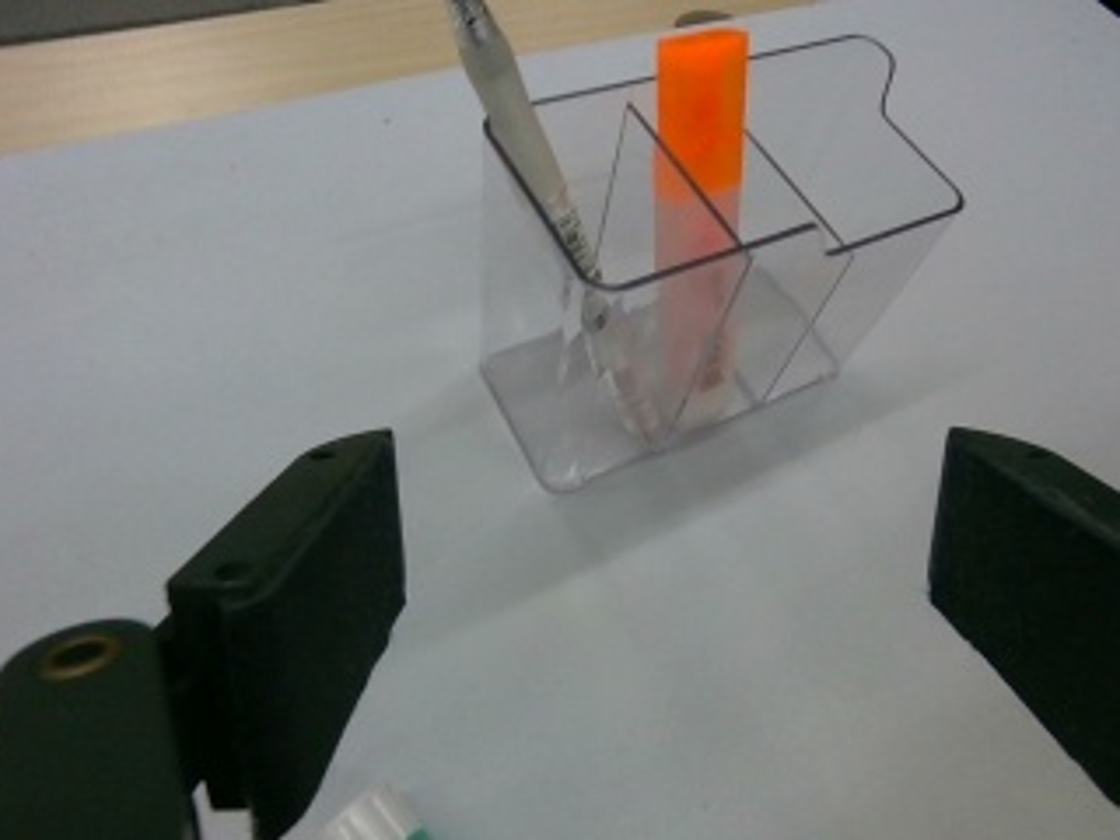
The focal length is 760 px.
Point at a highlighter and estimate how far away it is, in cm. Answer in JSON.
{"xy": [698, 57], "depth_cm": 18.7}
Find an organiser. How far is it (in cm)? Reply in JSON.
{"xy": [631, 355], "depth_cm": 18.8}
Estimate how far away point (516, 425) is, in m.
0.243
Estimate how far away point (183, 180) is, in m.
0.287
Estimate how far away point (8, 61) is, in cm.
33.6
